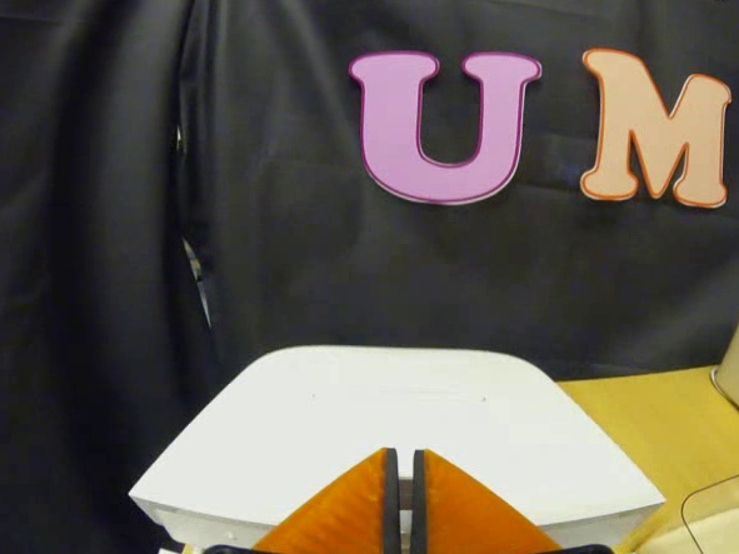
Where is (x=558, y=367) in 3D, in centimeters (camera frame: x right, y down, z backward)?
(35.6, 19.6, -68.1)

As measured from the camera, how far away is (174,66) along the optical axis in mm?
487

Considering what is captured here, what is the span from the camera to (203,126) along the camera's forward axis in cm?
54.8

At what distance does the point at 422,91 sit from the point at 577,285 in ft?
1.472

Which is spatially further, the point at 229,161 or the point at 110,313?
the point at 229,161

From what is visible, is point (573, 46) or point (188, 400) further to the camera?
point (188, 400)

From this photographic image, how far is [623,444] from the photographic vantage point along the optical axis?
40.0 centimetres

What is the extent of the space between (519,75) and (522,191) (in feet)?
0.704

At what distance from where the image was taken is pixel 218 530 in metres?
0.131

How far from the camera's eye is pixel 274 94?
1.832ft

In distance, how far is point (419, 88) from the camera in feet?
1.817

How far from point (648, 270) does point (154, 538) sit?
106.4cm

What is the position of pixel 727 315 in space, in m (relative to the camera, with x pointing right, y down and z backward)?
(0.705, 0.087, -0.554)

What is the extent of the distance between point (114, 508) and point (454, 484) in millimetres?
643

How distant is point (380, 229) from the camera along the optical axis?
2.049ft

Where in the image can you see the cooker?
[395, 425]

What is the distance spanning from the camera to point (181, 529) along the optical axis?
0.436 feet
